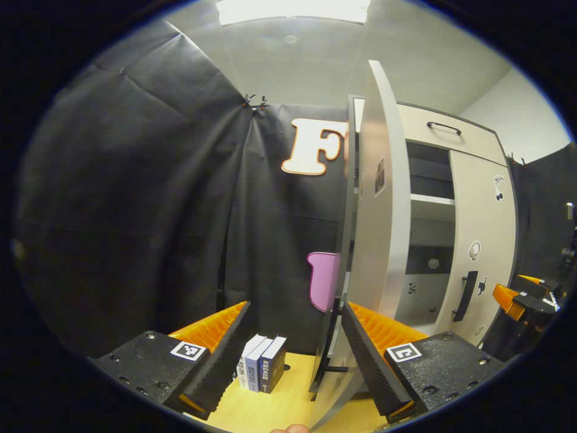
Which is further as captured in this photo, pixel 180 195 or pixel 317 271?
pixel 317 271

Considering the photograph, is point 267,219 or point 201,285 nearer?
point 201,285

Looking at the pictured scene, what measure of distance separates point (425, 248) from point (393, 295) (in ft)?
1.86

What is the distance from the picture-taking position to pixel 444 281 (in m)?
0.49

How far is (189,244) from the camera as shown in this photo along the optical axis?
19.27 inches

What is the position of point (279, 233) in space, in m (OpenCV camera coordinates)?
(-0.030, 0.065, 0.661)

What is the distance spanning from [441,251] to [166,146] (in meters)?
0.91

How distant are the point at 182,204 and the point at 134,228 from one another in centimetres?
15.5

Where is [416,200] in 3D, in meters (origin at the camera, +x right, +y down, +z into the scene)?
(0.285, -0.042, 0.359)

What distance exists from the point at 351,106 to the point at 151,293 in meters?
0.74

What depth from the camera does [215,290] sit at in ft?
1.81

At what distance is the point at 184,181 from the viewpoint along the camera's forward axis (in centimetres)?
44.4

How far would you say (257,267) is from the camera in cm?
65.1

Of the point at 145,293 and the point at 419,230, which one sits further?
the point at 419,230

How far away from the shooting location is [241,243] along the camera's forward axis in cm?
62.6

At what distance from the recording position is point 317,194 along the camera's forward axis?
2.115ft

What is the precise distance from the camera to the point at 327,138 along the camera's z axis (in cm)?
65.5
